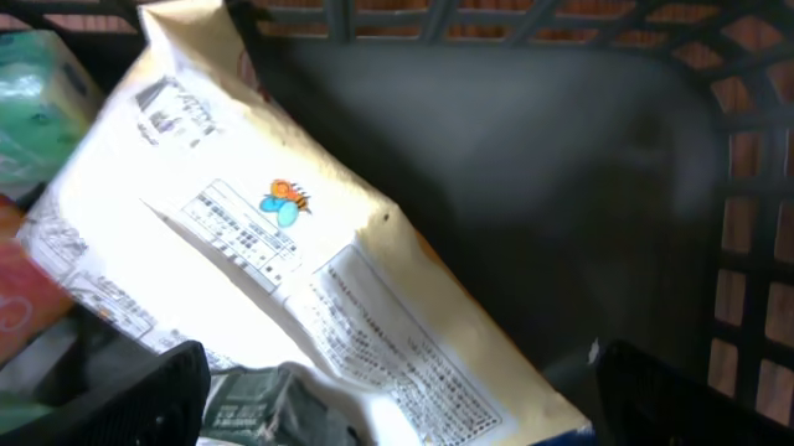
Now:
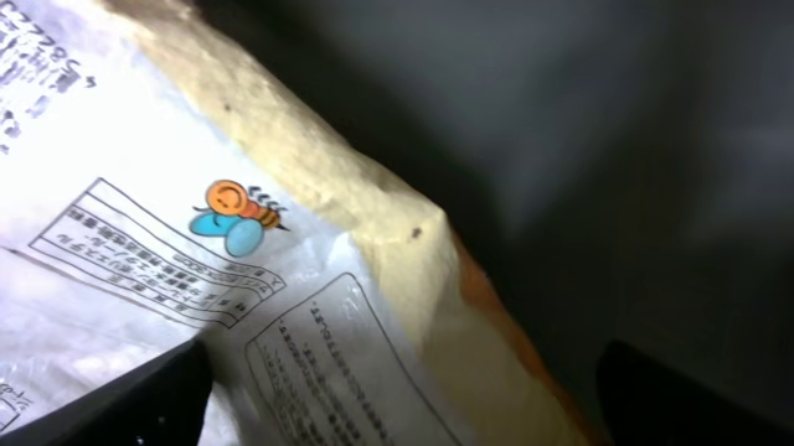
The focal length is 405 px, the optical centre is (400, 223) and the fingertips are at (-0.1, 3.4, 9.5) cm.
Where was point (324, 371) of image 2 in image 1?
[342, 304]
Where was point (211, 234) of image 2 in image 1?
[270, 210]
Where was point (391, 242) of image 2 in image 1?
[374, 221]
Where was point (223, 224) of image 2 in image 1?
[277, 204]
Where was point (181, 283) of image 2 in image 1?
[248, 243]
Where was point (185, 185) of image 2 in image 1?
[259, 180]
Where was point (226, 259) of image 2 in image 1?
[276, 227]
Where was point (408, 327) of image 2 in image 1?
[393, 277]
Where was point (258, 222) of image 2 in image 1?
[296, 204]
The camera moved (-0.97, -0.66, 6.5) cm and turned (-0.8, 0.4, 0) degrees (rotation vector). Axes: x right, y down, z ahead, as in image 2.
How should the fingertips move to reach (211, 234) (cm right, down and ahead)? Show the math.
In image 1: (270, 210)
Lens distortion: small
Corrected for the turn = (270, 210) rotated by (0.8, -0.4, 0) degrees = (267, 204)
Disparity in x = 267 - 211 = 56 px
Pixels from centre = 267 - 400 = -133 px
Depth = (focal length · move right - pixels from centre · move ahead) / disparity = (405 · (-0.97) - (-133) · 6.5) / 56 = (-392.85 - (-864.5)) / 56 = 471.65 / 56 = 8.4 cm
Right of the camera = (x - centre x) · depth / focal length = (211 - 400) · 8.4 / 405 = -3.9 cm
Down from the camera = (y - centre y) · depth / focal length = (234 - 223) · 8.4 / 405 = 0.2 cm
Offset = (right, down, depth) - fingertips = (-3.9, 0.2, 8.4) - (-0.1, 3.4, 9.5) = (-3.8, -3.2, -1.1) cm
Is that point where the fingertips would close? no
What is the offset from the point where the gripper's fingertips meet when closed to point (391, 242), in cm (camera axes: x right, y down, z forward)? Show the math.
In image 1: (374, 221)
Lens distortion: small
Corrected for the turn = (374, 221) rotated by (0.8, -0.4, 0) degrees = (371, 215)
Disparity in y = 215 - 242 = -27 px
Pixels from centre = 215 - 223 = -8 px
Depth = (focal length · move down - pixels from centre · move ahead) / disparity = (405 · (-0.66) - (-8) · 6.5) / (-27) = (-267.3 - (-52)) / (-27) = -215.3 / (-27) = 8.0 cm
Right of the camera = (x - centre x) · depth / focal length = (391 - 400) · 8.0 / 405 = -0.2 cm
Down from the camera = (y - centre y) · depth / focal length = (242 - 223) · 8.0 / 405 = 0.4 cm
Offset = (right, down, depth) - fingertips = (-0.2, 0.4, 8.0) - (-0.1, 3.4, 9.5) = (-0.1, -3.0, -1.5) cm
Is that point where the fingertips would close? no
